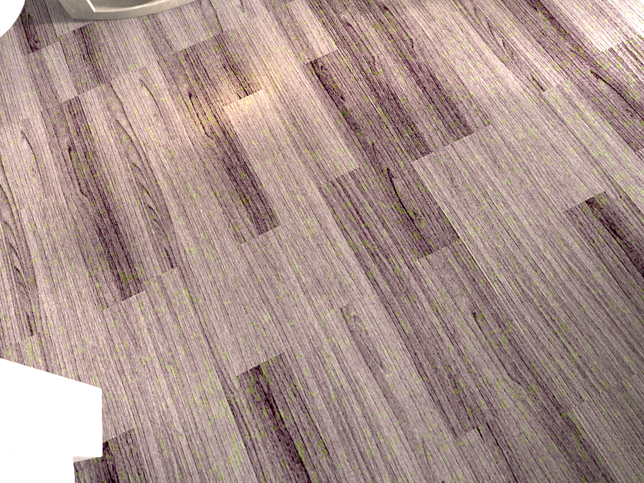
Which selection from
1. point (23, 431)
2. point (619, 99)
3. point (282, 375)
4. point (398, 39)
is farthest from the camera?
point (398, 39)

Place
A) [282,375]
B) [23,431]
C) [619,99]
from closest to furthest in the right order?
[23,431]
[282,375]
[619,99]

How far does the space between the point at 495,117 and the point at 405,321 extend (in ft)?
1.93

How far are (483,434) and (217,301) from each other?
651mm

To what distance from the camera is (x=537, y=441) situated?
112 cm

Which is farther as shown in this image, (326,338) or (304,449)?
(326,338)

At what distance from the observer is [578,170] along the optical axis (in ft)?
4.45

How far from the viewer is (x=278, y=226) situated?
1.38 m

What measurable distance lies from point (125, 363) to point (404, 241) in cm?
70

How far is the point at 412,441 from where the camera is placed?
3.76 ft

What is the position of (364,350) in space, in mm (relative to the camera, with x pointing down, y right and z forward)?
(289, 94, 1232)

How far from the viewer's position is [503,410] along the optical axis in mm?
1150

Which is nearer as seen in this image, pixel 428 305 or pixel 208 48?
pixel 428 305

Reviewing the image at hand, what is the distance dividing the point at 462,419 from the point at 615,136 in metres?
0.79

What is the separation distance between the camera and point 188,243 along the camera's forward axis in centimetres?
139

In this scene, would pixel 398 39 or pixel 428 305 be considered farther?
pixel 398 39

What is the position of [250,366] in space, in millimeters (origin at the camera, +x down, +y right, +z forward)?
(328, -159, 1244)

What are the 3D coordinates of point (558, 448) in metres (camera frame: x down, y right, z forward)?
(0.46, 0.47, 1.11)

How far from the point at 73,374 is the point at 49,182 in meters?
0.54

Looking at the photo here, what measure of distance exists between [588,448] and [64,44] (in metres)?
1.76

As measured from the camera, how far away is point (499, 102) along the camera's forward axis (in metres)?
1.46

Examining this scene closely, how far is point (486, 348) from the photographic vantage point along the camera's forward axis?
121cm

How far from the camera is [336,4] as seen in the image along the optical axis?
1.66 metres
